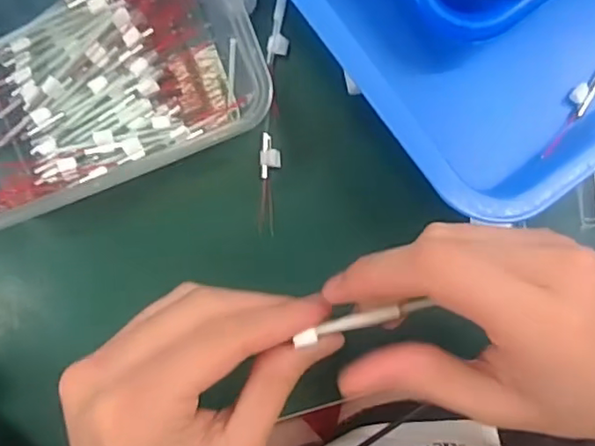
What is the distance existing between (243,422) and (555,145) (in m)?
0.200

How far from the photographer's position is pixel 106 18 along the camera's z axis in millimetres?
312

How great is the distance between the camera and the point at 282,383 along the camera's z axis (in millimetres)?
203

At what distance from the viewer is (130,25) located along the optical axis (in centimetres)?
31.5

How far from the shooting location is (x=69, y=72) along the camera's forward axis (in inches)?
12.56

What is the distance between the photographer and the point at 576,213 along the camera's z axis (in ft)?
0.998

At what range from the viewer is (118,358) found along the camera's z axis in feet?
0.599

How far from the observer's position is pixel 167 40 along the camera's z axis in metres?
0.320

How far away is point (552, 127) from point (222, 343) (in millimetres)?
203

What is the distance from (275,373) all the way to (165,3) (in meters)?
0.207

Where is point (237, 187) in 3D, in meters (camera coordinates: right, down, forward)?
(-0.032, -0.017, 0.332)

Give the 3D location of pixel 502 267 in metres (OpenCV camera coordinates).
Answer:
(0.063, 0.014, 0.177)

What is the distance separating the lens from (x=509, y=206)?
261 millimetres

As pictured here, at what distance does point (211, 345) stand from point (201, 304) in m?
0.018

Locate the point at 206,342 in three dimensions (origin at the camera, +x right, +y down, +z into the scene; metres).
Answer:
(-0.028, 0.039, 0.185)

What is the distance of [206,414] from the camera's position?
7.72 inches

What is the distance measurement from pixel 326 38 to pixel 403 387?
0.161 metres
